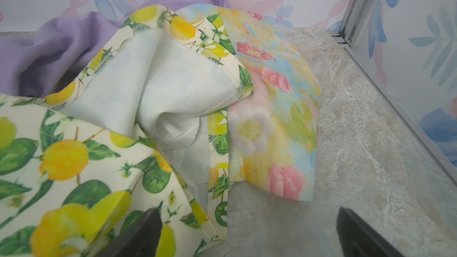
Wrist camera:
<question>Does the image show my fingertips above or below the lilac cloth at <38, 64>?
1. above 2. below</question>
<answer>2. below</answer>
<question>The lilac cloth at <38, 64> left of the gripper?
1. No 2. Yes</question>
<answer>2. Yes</answer>
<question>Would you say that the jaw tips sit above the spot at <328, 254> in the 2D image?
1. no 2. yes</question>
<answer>2. yes</answer>
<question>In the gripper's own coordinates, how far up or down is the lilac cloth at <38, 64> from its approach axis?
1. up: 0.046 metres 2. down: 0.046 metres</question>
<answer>1. up: 0.046 metres</answer>
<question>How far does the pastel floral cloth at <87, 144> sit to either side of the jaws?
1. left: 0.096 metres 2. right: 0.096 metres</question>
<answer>1. left: 0.096 metres</answer>
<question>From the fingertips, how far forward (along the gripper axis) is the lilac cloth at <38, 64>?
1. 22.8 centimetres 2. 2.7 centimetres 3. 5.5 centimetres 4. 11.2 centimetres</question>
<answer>4. 11.2 centimetres</answer>
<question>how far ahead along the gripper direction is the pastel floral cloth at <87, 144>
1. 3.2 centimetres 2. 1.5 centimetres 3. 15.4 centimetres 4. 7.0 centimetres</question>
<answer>1. 3.2 centimetres</answer>
